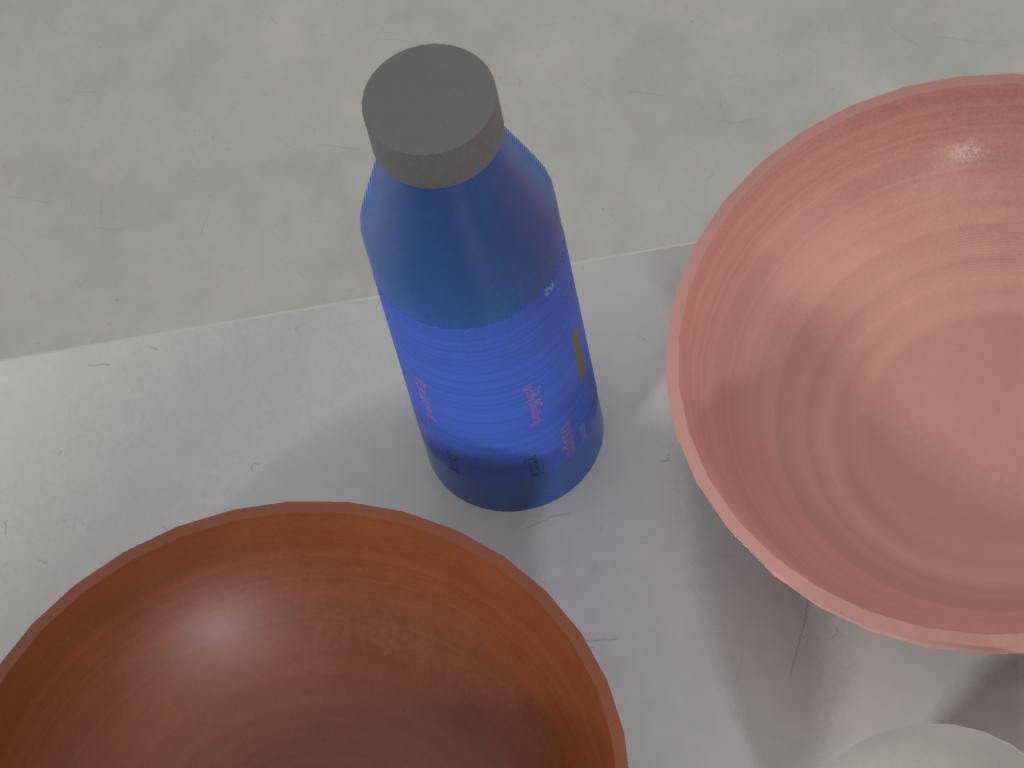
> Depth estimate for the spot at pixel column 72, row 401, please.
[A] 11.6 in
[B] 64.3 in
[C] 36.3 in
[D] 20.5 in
C
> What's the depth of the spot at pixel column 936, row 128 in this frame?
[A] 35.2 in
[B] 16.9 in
A
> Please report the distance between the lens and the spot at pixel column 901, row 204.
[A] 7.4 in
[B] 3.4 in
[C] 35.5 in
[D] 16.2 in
C
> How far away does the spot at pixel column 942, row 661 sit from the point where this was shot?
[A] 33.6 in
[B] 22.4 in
A
